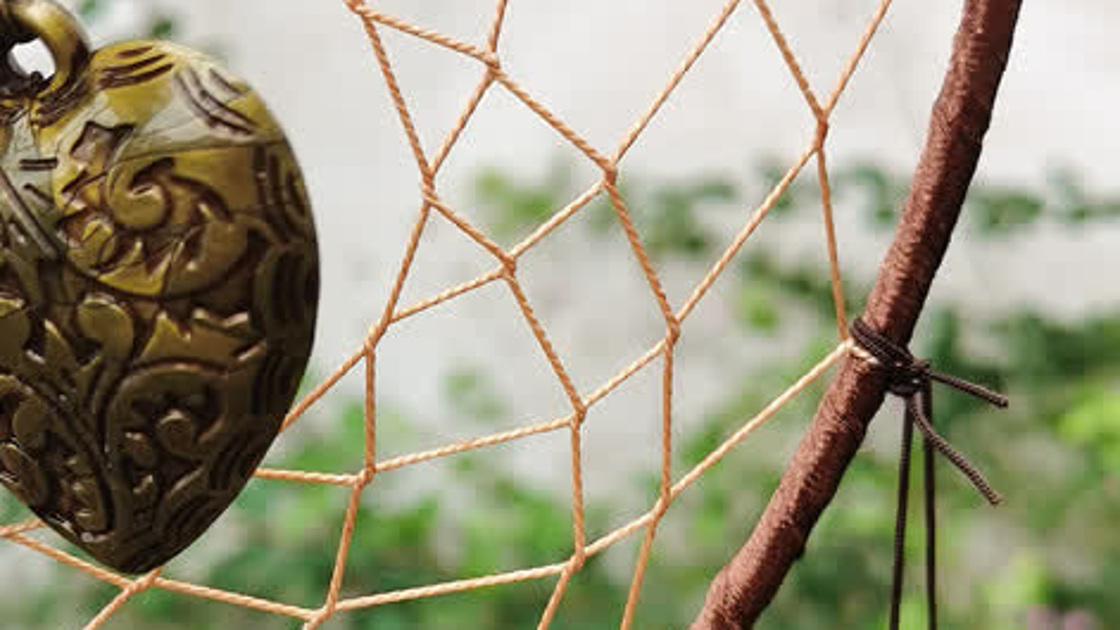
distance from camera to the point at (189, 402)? 0.211 m
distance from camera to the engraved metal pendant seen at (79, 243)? 0.205 m
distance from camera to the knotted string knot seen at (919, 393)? 0.229 m
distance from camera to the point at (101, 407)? 0.211 m
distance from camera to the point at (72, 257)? 0.205 m
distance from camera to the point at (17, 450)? 0.218 m
